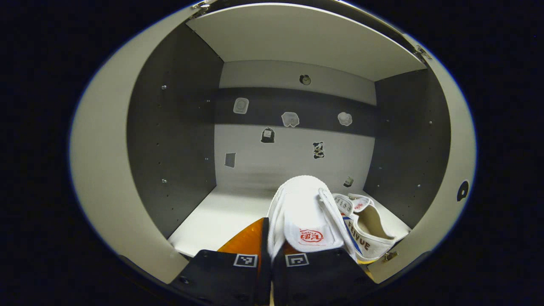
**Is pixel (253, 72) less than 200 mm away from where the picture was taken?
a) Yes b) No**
b

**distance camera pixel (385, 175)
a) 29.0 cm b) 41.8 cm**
a

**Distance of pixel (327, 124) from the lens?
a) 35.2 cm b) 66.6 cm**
a

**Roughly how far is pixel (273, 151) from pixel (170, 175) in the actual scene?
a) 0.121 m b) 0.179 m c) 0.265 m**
c

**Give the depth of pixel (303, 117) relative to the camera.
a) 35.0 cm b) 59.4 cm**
a

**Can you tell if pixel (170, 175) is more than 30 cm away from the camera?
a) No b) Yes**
a

